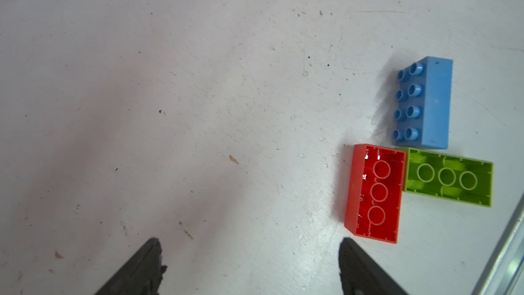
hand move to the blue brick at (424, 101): Right 130 mm, up 26 mm and forward 93 mm.
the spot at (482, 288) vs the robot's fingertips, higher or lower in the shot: Lower.
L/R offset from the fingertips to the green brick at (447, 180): Right 153 mm.
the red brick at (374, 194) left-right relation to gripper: Right.
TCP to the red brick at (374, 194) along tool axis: 71 mm.
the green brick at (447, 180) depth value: 174 mm.
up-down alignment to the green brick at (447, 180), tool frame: Down 27 mm.
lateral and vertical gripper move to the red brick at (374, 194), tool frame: Right 97 mm and down 36 mm.
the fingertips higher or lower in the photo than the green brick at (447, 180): Lower.
